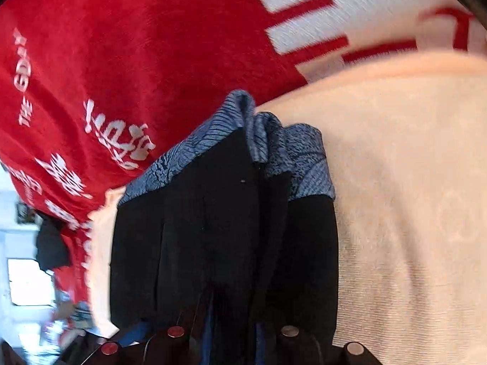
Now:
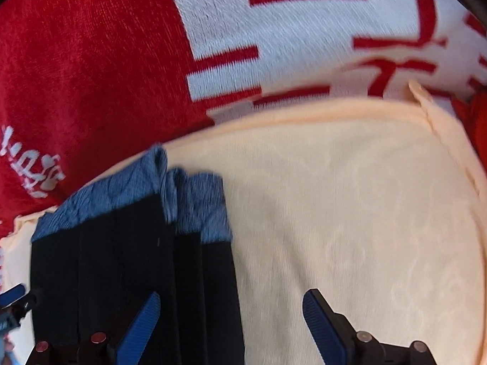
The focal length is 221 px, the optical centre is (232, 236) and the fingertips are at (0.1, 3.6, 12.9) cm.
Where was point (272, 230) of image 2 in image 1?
[379, 191]
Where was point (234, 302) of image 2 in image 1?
[333, 270]
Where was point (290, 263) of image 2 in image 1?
[397, 229]
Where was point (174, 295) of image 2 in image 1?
[259, 247]
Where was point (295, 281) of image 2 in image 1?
[403, 251]
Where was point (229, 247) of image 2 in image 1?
[331, 206]
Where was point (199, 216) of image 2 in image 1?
[298, 169]
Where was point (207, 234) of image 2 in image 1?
[306, 189]
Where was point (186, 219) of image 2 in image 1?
[277, 164]
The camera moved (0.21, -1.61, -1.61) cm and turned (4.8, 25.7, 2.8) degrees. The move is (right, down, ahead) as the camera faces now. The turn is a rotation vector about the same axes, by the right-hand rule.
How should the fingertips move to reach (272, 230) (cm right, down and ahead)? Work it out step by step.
Same point in image 1: (379, 191)
Lens distortion: too large to triangulate
Depth by eye ≈ 16.1 cm
Right of the camera = (x − centre x) × depth ÷ focal length = (272 − 232) × 16.1 ÷ 221 = 2.9 cm
Down from the camera = (y − centre y) × depth ÷ focal length = (230 − 236) × 16.1 ÷ 221 = -0.4 cm
Offset = (right, down, depth) − fingertips = (2.9, -0.4, 16.1) − (0.1, 3.6, 12.9) = (2.8, -4.0, 3.2) cm
Between the fingers? no
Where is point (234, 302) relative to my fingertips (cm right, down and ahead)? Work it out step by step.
Same point in image 1: (333, 270)
Lens distortion: small
Without the rotation = (333, 270) rotated by (-4.8, -25.7, -2.8) degrees = (230, 283)
Disparity in y = 283 − 302 = -19 px
Pixels from centre = 283 − 236 = 47 px
Depth = (focal length × move down − pixels from centre × move ahead) ÷ disparity = (221 × (-1.61) − 47 × (-1.61)) ÷ (-19) = (-355.81 − (-75.67)) ÷ (-19) = -280.14 ÷ (-19) = 14.7 cm
Right of the camera = (x − centre x) × depth ÷ focal length = (234 − 232) × 14.7 ÷ 221 = 0.1 cm
Down from the camera = (y − centre y) × depth ÷ focal length = (302 − 236) × 14.7 ÷ 221 = 4.4 cm
Offset = (right, down, depth) − fingertips = (0.1, 4.4, 14.7) − (0.1, 3.6, 12.9) = (0.0, 0.8, 1.8) cm
Between the fingers? maybe
